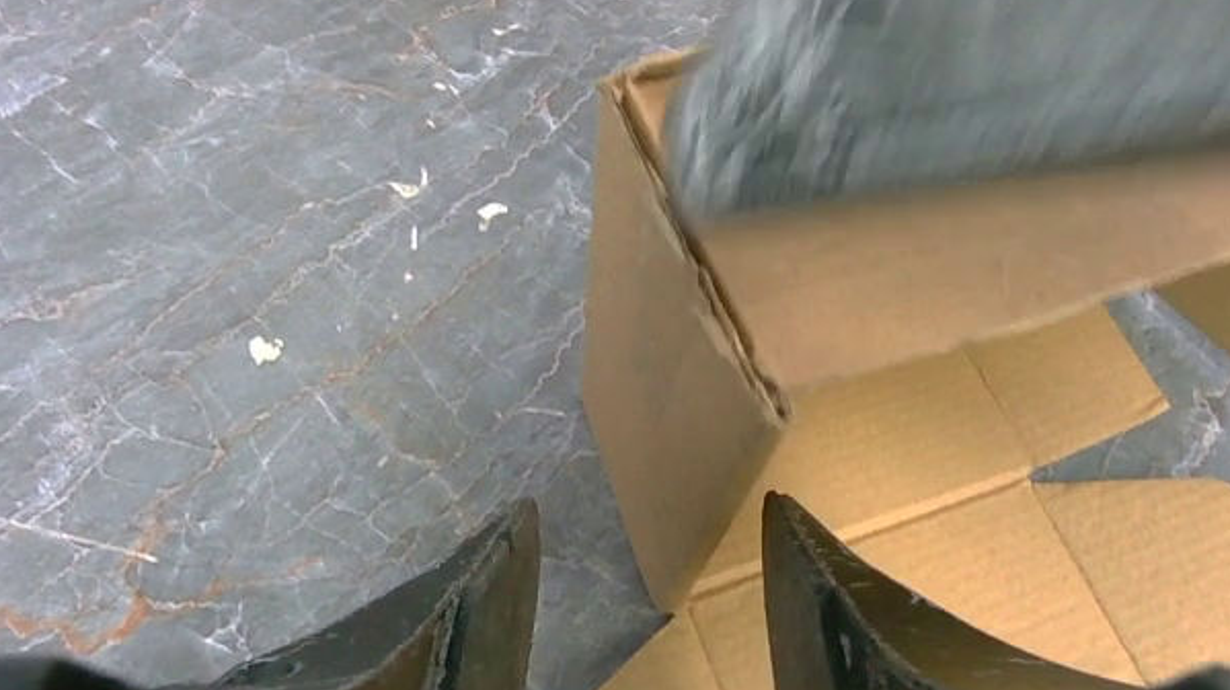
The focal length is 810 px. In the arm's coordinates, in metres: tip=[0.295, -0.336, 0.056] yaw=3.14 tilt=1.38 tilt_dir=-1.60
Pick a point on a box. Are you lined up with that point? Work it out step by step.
Box: at (787, 374)
Going straight down, the gripper lands at: (648, 522)
Offset right in the image ≈ 0.011 m
Offset up in the image ≈ -0.003 m
Image right, in the arm's axes = (cos(yaw), sin(yaw)) = (cos(3.14), sin(3.14)) = (-1.000, 0.002)
Image up, in the arm's axes = (-sin(yaw), cos(yaw)) = (-0.002, -1.000)
Move = offset right × image right + offset up × image up = 0.011 × (-1.000, 0.002) + (-0.003) × (-0.002, -1.000) = (-0.011, 0.003) m
New position = tip + move = (0.295, -0.336) + (-0.011, 0.003) = (0.284, -0.333) m
Length of the move = √((-0.011)² + 0.003²) = 0.011 m
Lined up (within 0.02 m)? 0.011 < 0.02, so yes
